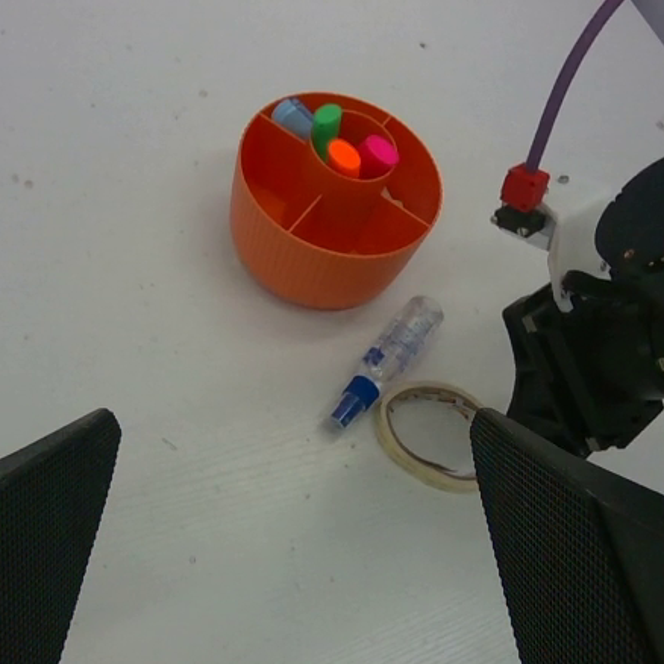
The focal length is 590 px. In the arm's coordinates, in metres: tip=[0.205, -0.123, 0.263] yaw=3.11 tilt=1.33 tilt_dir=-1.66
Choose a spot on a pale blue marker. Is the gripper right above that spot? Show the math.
Pale blue marker: at (291, 115)
Where the gripper would land: (212, 573)
Offset right in the image ≈ 0.025 m
Offset up in the image ≈ 0.293 m
Image right, in the arm's axes = (cos(yaw), sin(yaw)) = (cos(3.11), sin(3.11)) = (-1.000, 0.032)
Image up, in the arm's axes = (-sin(yaw), cos(yaw)) = (-0.032, -1.000)
Move = offset right * image right + offset up * image up = 0.025 * (-1.000, 0.032) + 0.293 * (-0.032, -1.000) = (-0.034, -0.292) m
Target = tip + move = (0.205, -0.123) + (-0.034, -0.292) = (0.171, -0.415) m
Distance to move = sqrt((-0.034)^2 + (-0.292)^2) = 0.294 m
Lined up (within 0.02 m)? 0.294 >= 0.02, so no
